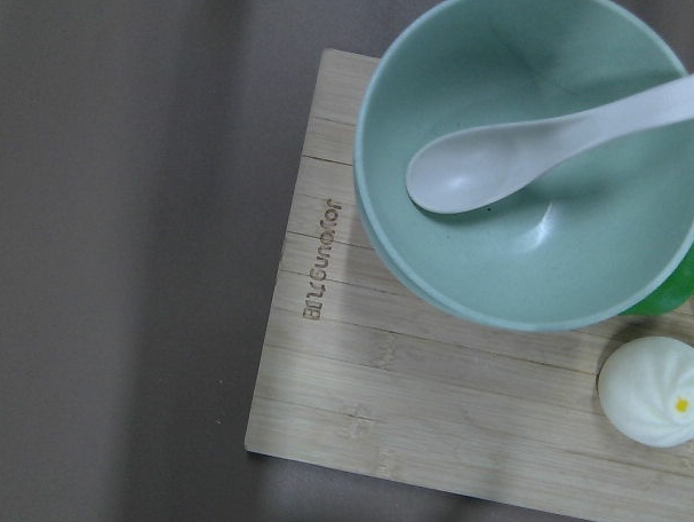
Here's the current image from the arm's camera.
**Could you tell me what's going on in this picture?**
A pale green bowl holding a white spoon sits over a light wooden board on a dark grey surface, with a white bun-shaped item and part of something green nearby.

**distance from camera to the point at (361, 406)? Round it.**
Around 31cm.

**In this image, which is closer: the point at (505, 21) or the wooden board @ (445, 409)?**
The point at (505, 21), I think.

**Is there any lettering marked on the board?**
Yes, there is dark lettering along one side of the board.

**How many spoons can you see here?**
Just one

